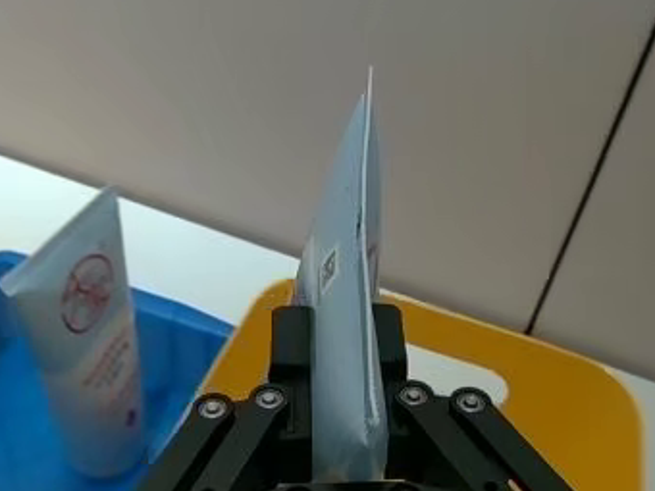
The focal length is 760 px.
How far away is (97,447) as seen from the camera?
1.326 feet

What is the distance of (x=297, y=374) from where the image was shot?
6.21 inches

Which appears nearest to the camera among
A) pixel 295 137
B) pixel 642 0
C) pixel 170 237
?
pixel 642 0

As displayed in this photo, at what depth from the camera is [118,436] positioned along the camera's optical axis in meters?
0.407

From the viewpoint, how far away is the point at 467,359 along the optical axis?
39.9cm

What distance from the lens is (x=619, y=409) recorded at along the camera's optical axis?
35.5 centimetres

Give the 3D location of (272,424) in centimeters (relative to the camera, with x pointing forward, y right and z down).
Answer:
(14.8, -1.1, 3.5)

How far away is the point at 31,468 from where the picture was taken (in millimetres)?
436

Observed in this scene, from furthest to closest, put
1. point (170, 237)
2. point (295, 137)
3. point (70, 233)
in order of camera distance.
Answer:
1. point (170, 237)
2. point (295, 137)
3. point (70, 233)

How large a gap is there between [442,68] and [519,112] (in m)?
0.052

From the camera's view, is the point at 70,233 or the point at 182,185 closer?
the point at 70,233

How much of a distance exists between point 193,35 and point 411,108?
152mm

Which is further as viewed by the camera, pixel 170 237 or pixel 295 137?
pixel 170 237

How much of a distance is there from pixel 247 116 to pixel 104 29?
0.117 metres

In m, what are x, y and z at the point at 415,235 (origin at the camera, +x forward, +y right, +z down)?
(0.534, 0.061, -0.007)

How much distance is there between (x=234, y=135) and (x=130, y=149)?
0.331 ft

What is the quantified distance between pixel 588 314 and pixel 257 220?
249 millimetres

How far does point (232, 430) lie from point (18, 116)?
541 millimetres

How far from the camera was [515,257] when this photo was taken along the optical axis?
0.512 metres

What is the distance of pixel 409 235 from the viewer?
1.758 feet

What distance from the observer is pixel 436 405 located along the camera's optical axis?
15.0cm

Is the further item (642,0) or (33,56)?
(33,56)

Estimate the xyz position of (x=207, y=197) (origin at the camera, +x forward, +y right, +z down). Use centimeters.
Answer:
(58.8, -9.4, -3.8)
